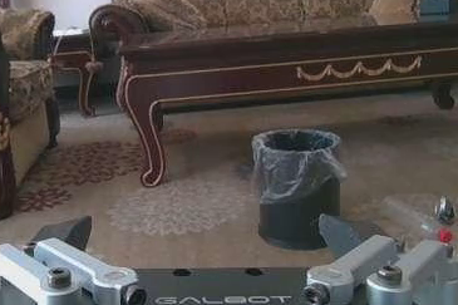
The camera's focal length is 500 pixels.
how wide would u say the trash bin at x=300, y=173 is
1: 0.12 m 2: 0.35 m 3: 0.20 m 4: 0.07 m
Answer: 3
If I'm looking through this camera, how far away is the trash bin at x=300, y=173?
1: 3.06 m 2: 4.89 m 3: 1.20 m 4: 1.92 m
Answer: 3
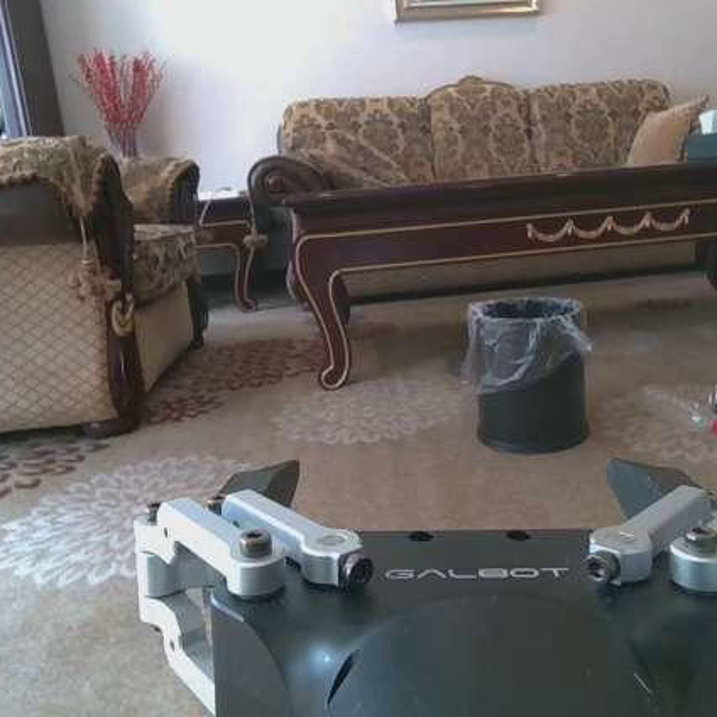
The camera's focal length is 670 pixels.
how wide would u say the plastic liner at x=521, y=335 is
1: 0.21 m 2: 0.34 m 3: 0.13 m 4: 0.55 m
Answer: 1
If I'm looking through this camera, how far away is the plastic liner at x=521, y=335?
1: 1.21 m 2: 1.73 m
Answer: 1
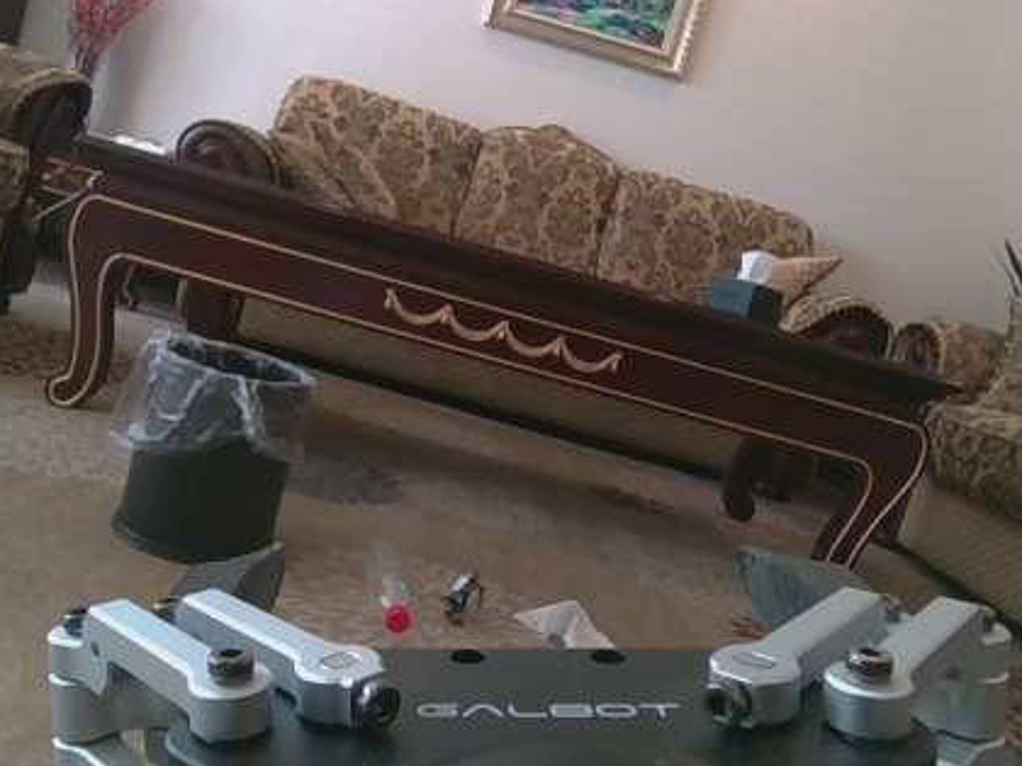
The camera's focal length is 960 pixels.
If I'm looking through this camera, how far away is the bottle at x=390, y=589?
1: 2.33 m 2: 8.41 m 3: 4.43 m 4: 1.23 m
Answer: 4
